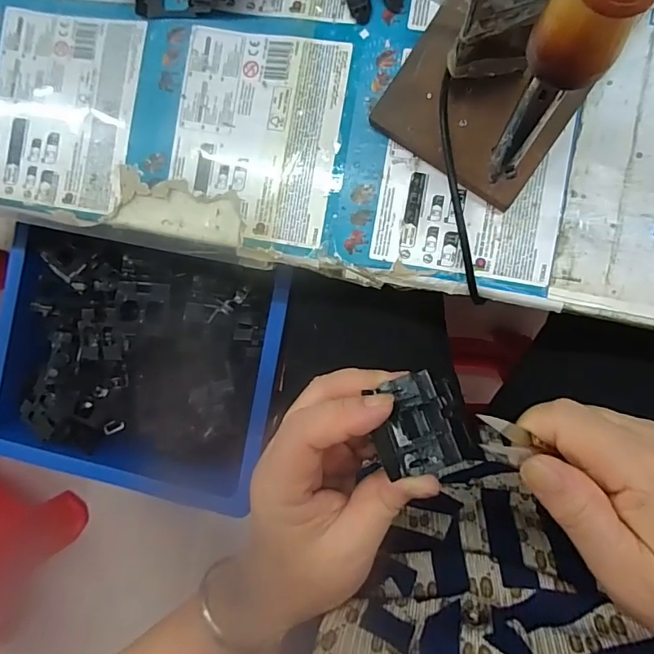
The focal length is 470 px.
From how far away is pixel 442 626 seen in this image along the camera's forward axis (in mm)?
226

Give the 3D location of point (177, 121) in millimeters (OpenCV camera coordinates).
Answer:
(-100, -139, 306)

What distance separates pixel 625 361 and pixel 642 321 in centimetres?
17.7

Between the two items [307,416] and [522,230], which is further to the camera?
[522,230]

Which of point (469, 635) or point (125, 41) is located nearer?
point (469, 635)

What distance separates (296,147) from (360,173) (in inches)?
1.80

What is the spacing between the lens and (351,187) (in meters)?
0.293

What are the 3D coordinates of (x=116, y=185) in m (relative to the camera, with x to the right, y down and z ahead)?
(-0.143, -0.099, 0.321)

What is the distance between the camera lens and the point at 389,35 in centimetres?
27.7

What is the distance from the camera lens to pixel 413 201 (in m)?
0.286

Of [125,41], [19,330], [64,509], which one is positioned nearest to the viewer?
[125,41]

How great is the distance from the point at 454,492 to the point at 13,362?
0.478 meters

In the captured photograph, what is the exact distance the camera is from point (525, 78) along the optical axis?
247mm

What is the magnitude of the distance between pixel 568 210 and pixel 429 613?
8.86 inches

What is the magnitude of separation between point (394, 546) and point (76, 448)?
386 millimetres

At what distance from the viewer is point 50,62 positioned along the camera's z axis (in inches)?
12.75

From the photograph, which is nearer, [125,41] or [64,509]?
[125,41]

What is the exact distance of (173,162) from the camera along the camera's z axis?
0.311 meters

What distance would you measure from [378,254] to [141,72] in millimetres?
204

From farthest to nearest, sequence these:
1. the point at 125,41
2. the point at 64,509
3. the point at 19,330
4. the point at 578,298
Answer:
the point at 64,509, the point at 19,330, the point at 125,41, the point at 578,298

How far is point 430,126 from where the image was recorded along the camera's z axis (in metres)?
0.267

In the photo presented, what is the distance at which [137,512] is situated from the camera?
1234 millimetres

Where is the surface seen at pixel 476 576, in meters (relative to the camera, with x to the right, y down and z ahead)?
(0.077, 0.124, 0.257)
